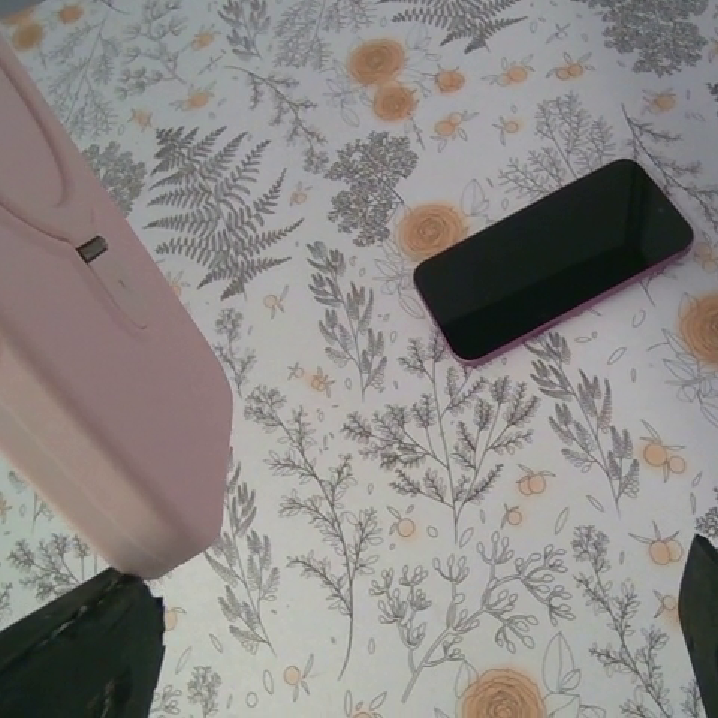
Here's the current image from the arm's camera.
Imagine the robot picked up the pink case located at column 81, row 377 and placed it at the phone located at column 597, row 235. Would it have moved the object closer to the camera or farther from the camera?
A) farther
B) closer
A
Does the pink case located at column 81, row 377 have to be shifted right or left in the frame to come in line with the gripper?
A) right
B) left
A
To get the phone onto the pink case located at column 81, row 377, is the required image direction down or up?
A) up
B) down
B
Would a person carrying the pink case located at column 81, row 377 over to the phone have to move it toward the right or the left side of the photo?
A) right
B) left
A
